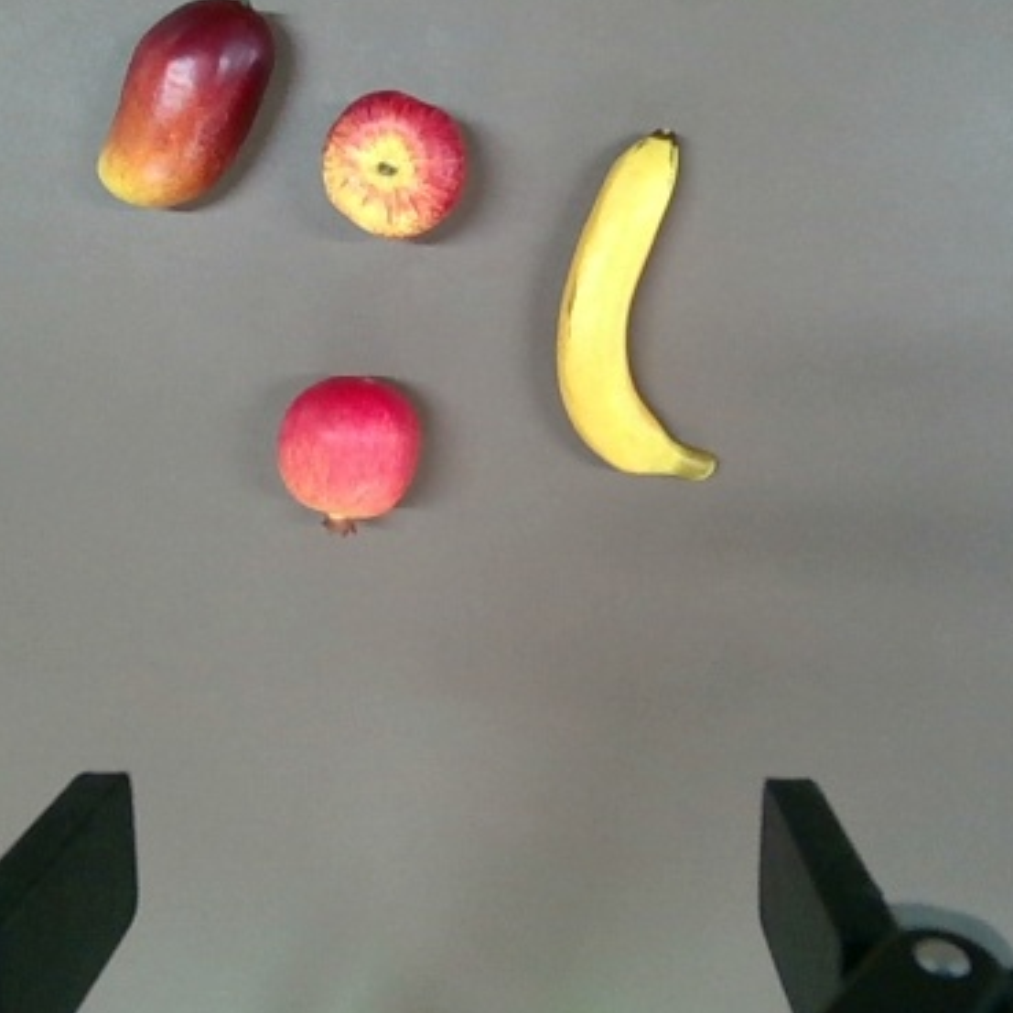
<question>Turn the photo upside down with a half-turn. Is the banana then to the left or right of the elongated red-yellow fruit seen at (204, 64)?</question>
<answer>left</answer>
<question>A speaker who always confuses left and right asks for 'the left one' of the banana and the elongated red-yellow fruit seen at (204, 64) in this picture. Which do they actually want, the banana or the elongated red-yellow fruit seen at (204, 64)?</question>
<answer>the banana</answer>
